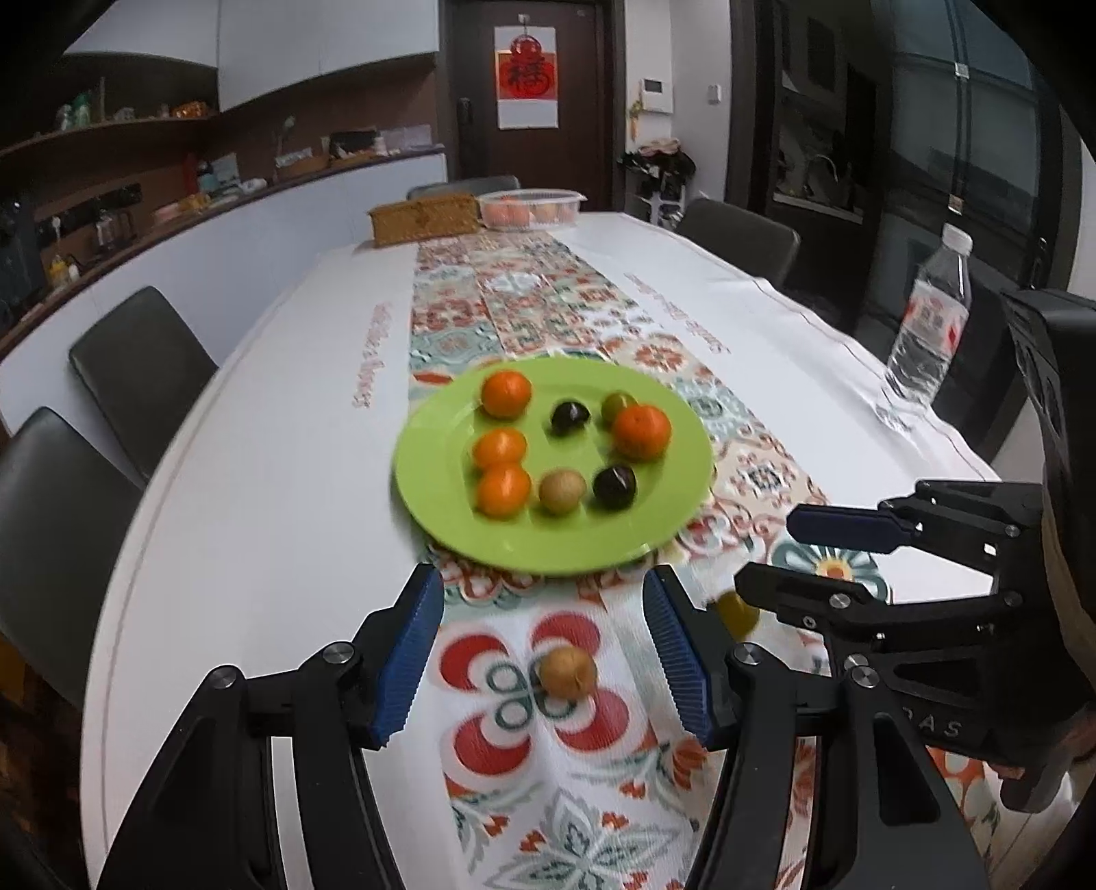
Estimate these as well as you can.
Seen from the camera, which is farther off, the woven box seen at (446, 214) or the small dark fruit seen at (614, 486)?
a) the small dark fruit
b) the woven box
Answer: b
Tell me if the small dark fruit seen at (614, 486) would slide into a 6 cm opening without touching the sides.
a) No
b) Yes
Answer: b
